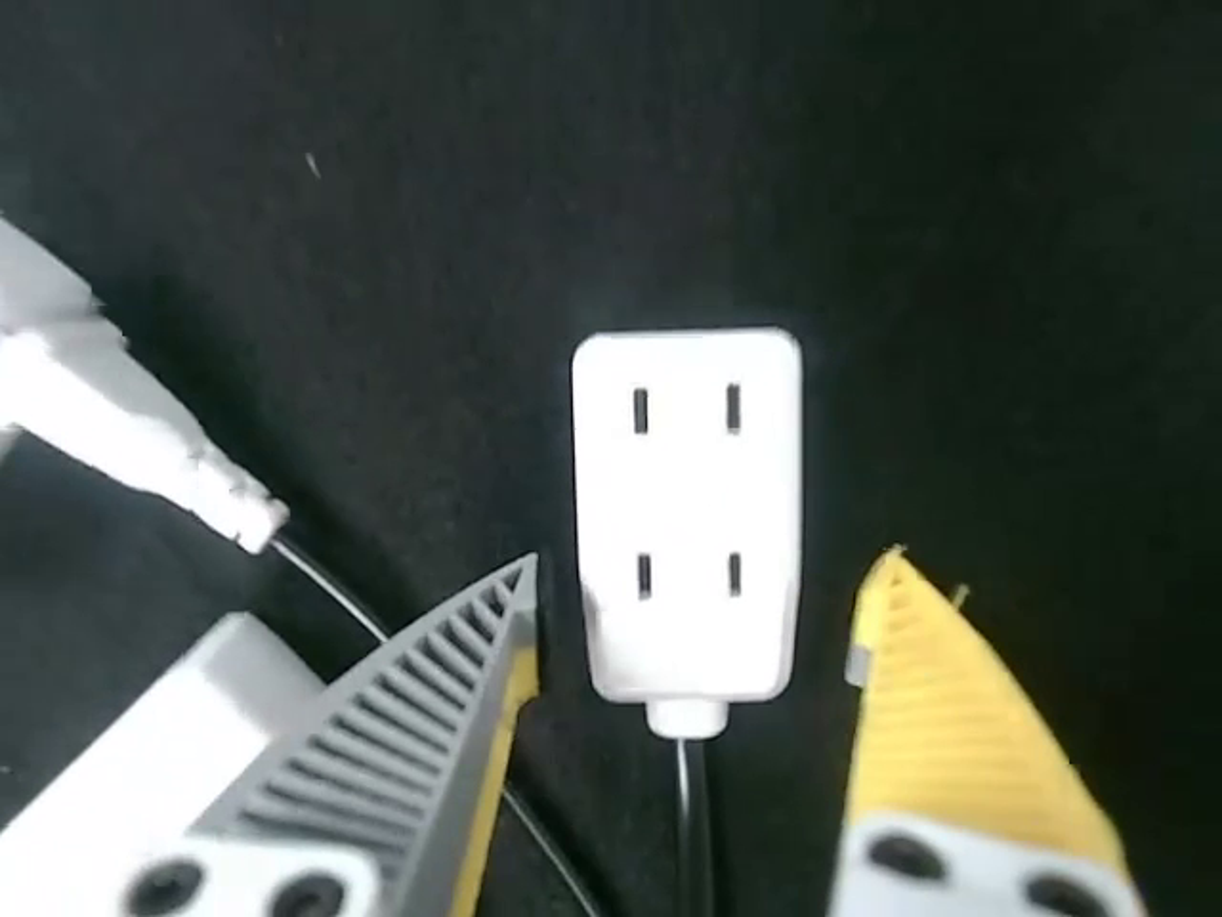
[request] How wide do my fingers need to spread to hold the white outlet block seen at column 688, row 505? Tell me briefly.
[reply] Roughly 0.031 meters.
[request] What's your best estimate of how long the white outlet block seen at column 688, row 505 is? Tell me briefly.
[reply] About 0.057 meters.
[request] How far is the white plug seen at column 115, row 423 located from the white outlet block seen at column 688, row 505? Answer in a sentence.
[reply] That's roughly 0.078 meters.
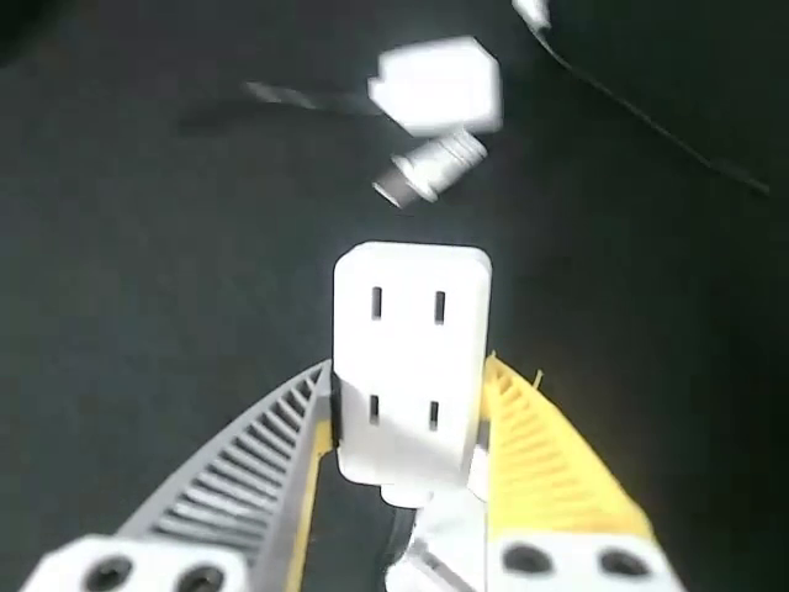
[request] How wide do my fingers need to spread to hold the metal-tipped plug seen at column 432, row 168? Tell me briefly.
[reply] Roughly 0.027 meters.
[request] What's your best estimate of how long the metal-tipped plug seen at column 432, row 168 is? Tell me briefly.
[reply] About 0.052 meters.
[request] How far is the white outlet block seen at column 409, row 334 located from the metal-tipped plug seen at column 432, row 168? Answer in a sentence.
[reply] That's roughly 0.187 meters.
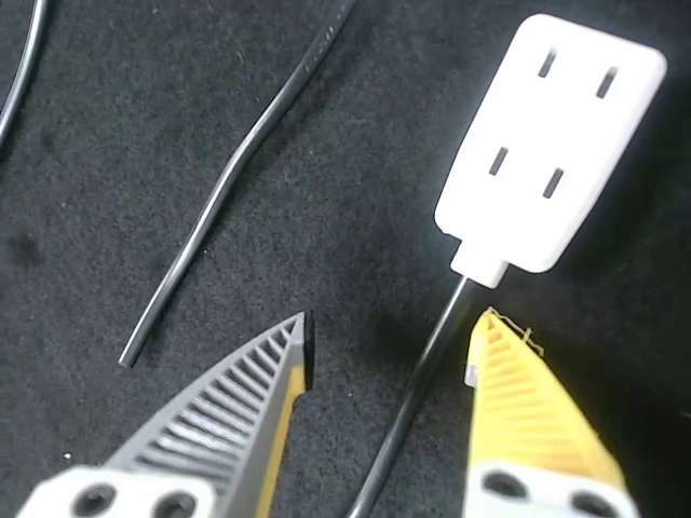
[request] How wide do my fingers need to spread to hold the socket block seen at column 551, row 141? Tell me briefly.
[reply] Roughly 0.030 meters.
[request] What's your best estimate of how long the socket block seen at column 551, row 141 is? Tell me briefly.
[reply] About 0.058 meters.
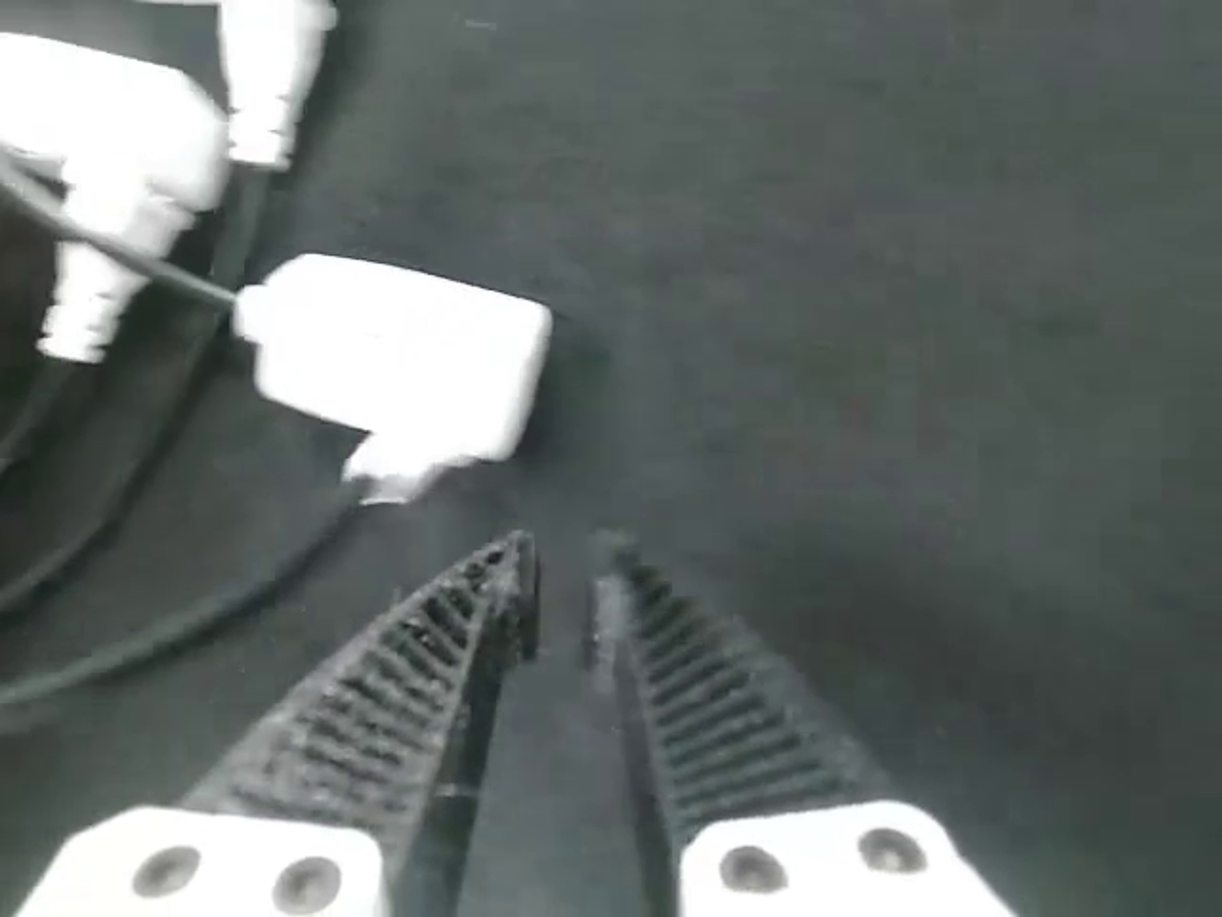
[request] How wide do my fingers need to spread to hold the loose white block seen at column 403, row 360? Tell me briefly.
[reply] Roughly 0.053 meters.
